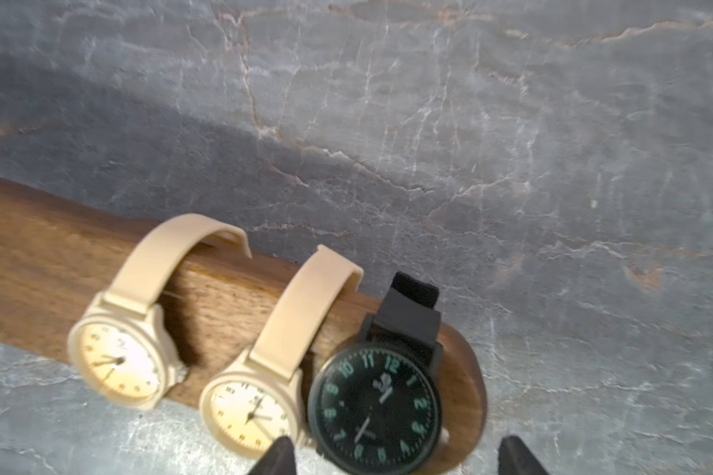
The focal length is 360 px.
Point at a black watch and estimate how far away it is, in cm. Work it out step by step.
Location: (375, 403)
Endpoints: (317, 376), (436, 377)
Apparent span = √((436 - 317)² + (377 - 376)²) = 119 px
Real span ≈ 3.4 cm
Distance from the camera = focal length × real span / apparent span = 360 × 3.4 / 119 = 10.3 cm
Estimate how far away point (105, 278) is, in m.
0.116
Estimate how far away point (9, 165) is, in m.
0.209
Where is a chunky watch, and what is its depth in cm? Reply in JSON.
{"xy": [122, 351], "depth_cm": 11.0}
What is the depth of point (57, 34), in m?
0.216
